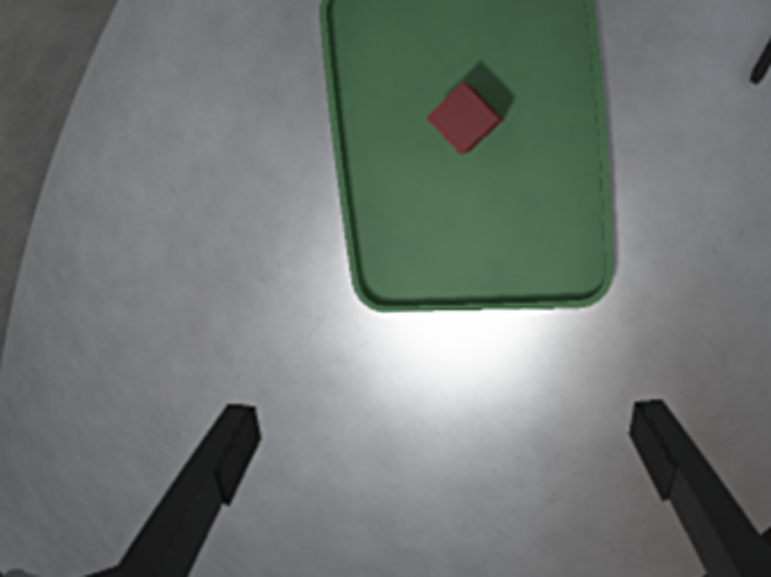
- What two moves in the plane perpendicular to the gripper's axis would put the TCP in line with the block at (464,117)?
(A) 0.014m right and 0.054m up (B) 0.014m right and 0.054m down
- (A)
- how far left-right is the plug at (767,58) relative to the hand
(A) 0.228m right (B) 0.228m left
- (A)
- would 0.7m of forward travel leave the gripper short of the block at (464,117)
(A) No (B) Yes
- (A)
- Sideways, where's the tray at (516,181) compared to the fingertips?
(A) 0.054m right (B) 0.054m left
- (A)
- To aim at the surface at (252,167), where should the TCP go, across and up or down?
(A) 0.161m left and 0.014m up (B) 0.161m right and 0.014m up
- (A)
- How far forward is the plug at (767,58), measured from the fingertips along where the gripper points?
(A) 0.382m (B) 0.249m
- (B)
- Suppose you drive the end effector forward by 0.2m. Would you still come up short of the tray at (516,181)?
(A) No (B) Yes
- (B)
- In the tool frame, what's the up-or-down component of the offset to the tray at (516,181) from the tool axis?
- 0.008m up
